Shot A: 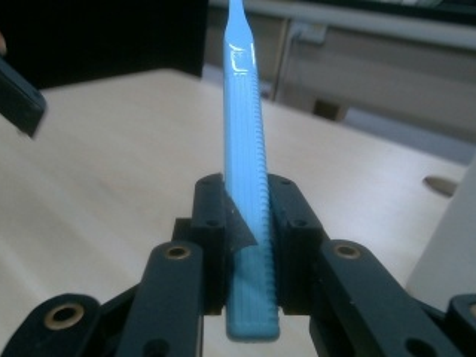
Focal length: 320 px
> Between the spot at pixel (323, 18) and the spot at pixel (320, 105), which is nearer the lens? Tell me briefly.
The spot at pixel (323, 18) is nearer the lens.
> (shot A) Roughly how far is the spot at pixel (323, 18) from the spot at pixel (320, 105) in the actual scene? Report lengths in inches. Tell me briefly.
Roughly 29.8 inches.
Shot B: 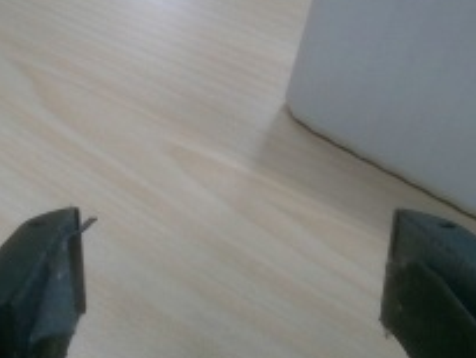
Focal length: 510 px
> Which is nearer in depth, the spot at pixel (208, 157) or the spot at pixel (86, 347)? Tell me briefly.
The spot at pixel (86, 347), it seems.
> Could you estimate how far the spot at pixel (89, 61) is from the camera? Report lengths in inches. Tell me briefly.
It's 9.1 inches away.
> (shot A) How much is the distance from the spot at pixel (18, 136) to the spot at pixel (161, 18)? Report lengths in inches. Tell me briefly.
Estimated: 48.4 inches.
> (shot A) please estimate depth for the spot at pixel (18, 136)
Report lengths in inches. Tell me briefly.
Estimated at 14.1 inches.
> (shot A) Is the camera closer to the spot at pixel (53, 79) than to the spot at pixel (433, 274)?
no
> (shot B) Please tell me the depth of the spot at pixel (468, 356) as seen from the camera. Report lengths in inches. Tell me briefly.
Its depth is about 3.1 inches.
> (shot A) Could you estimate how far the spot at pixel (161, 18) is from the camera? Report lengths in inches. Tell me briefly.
The camera is 54.9 inches from the spot at pixel (161, 18).
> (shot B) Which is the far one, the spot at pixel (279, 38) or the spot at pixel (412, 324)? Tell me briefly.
The spot at pixel (279, 38), I'd say.
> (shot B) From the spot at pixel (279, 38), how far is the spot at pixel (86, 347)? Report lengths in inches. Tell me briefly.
Best guess: 8.5 inches.
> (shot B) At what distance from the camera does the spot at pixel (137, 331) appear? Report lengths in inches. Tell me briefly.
Somewhere near 5.2 inches.
